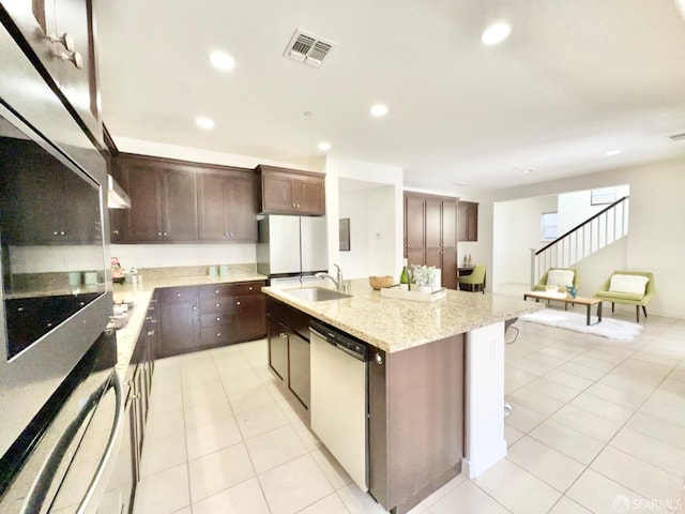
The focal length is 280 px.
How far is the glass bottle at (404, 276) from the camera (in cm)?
232.0
